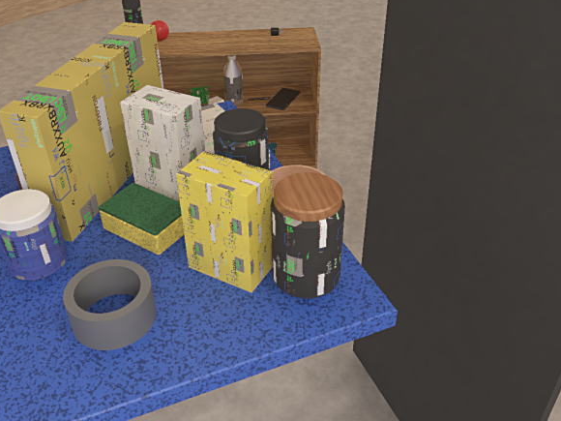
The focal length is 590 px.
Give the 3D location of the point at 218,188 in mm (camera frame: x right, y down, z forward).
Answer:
(-70, -25, 659)

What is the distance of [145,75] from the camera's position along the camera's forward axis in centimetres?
93.1

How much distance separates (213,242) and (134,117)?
21.6 centimetres

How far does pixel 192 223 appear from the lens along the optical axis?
2.350 ft

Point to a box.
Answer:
[81,124]

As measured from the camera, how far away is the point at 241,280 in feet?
2.400

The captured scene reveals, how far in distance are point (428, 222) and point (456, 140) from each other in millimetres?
220

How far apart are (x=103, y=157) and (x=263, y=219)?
296mm

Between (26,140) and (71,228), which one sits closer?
(26,140)

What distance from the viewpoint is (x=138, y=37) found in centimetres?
89.2

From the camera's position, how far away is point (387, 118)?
4.244 feet

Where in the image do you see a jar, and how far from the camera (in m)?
(307, 234), 0.658 m

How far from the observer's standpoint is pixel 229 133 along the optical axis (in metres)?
0.784

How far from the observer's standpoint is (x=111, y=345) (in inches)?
26.08

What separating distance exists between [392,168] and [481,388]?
19.56 inches

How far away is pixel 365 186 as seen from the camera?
2.529m

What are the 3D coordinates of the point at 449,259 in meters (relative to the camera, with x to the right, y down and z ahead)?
(0.345, 0.100, 1.211)
